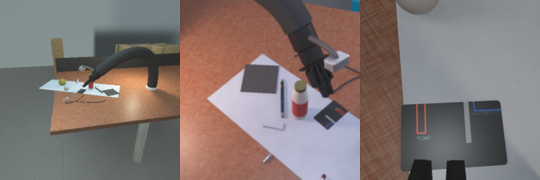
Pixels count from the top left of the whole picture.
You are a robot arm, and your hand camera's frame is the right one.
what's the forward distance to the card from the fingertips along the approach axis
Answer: Approx. 6 cm
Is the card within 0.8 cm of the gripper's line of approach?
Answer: No
